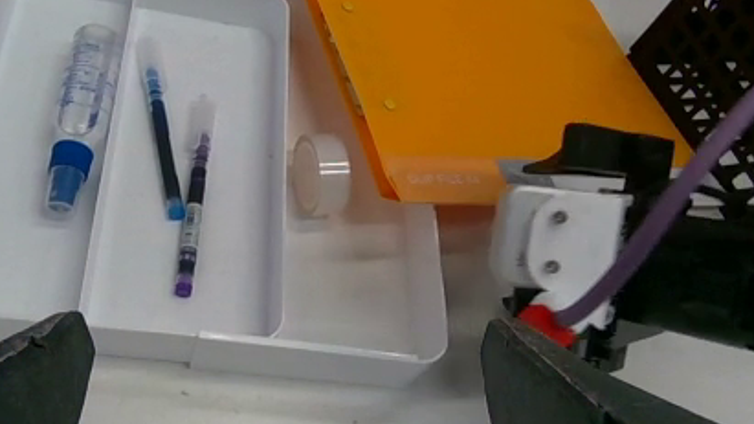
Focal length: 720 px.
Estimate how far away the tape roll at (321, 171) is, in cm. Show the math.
Physical size ≈ 4.9 cm
Edges: (321, 134), (321, 217)
Size in the image = 217 − 134 = 83 px
Depth = focal length × physical size ÷ size in the image = 720 × 4.9 ÷ 83 = 42.5 cm
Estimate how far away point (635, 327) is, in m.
0.335
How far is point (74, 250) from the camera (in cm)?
40.2
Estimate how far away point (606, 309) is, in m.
0.297
